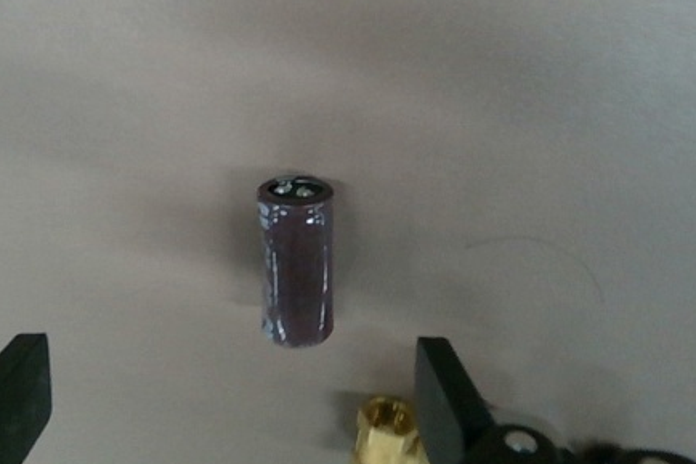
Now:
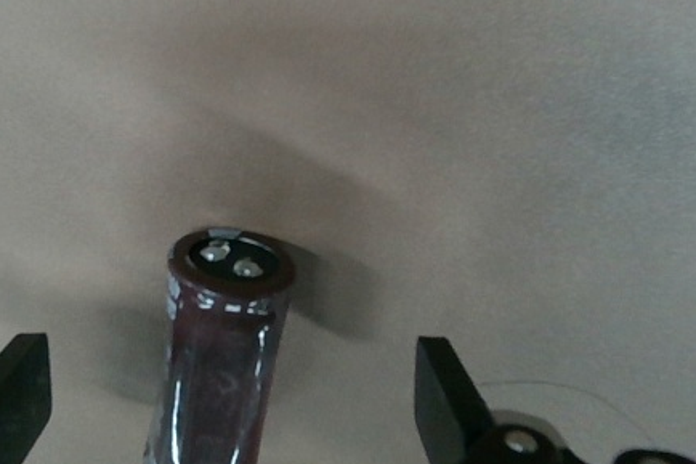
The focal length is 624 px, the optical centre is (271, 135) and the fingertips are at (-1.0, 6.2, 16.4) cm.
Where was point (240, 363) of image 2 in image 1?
[311, 248]
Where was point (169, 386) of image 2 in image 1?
[269, 271]
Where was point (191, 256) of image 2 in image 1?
[269, 191]
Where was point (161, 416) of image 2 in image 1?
[270, 294]
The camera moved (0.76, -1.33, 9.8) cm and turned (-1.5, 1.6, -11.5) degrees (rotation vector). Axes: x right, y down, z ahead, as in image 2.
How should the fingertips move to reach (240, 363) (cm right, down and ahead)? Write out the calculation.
Same point in image 1: (311, 248)
Lens distortion: small
Corrected for the turn = (311, 248) rotated by (1.5, -1.6, 11.5) degrees = (272, 235)
Disparity in y = 235 − 363 = -128 px
Pixels from centre = 235 − 135 = 100 px
Depth = (focal length × move down − pixels from centre × move ahead) ÷ disparity = (624 × (-1.33) − 100 × 9.8) ÷ (-128) = (-829.92 − 980) ÷ (-128) = -1809.92 ÷ (-128) = 14.1 cm
Right of the camera = (x − centre x) × depth ÷ focal length = (240 − 271) × 14.1 ÷ 624 = -0.7 cm
Down from the camera = (y − centre y) × depth ÷ focal length = (363 − 135) × 14.1 ÷ 624 = 5.2 cm
From the fingertips = (right, down, depth) − fingertips = (-0.7, 5.2, 14.1) − (-1.0, 6.2, 16.4) = (0.3, -1.0, -2.3) cm
Between the fingers? maybe
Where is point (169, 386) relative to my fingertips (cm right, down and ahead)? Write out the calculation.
Same point in image 1: (269, 271)
Lens distortion: small
Corrected for the turn = (269, 271) rotated by (1.5, -1.6, 11.5) degrees = (226, 249)
Disparity in y = 249 − 386 = -137 px
Pixels from centre = 249 − 135 = 114 px
Depth = (focal length × move down − pixels from centre × move ahead) ÷ disparity = (624 × (-1.33) − 114 × 9.8) ÷ (-137) = (-829.92 − 1117.2) ÷ (-137) = -1947.12 ÷ (-137) = 14.2 cm
Right of the camera = (x − centre x) × depth ÷ focal length = (169 − 271) × 14.2 ÷ 624 = -2.3 cm
Down from the camera = (y − centre y) × depth ÷ focal length = (386 − 135) × 14.2 ÷ 624 = 5.7 cm
From the fingertips = (right, down, depth) − fingertips = (-2.3, 5.7, 14.2) − (-1.0, 6.2, 16.4) = (-1.3, -0.5, -2.2) cm
Between the fingers? yes
